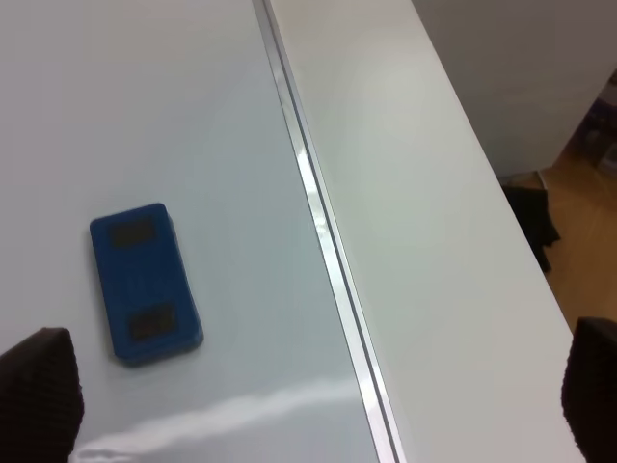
> Length of the straight line joining the wood-toned floor near (578, 242) and pixel (541, 280), in m?
0.966
> I want to know how far pixel (552, 324) is from the camera. [m]
0.417
> What's the camera's distance to the wood-toned floor near (578, 242), in m?
1.301
> Is the camera closer to pixel (541, 280) than to pixel (105, 80)? Reply YES or NO.
YES
> Next: pixel (46, 216) or pixel (26, 64), which is closer to the camera?
pixel (46, 216)
> I want to know how far pixel (279, 212) is from pixel (46, 216). [m]
0.181
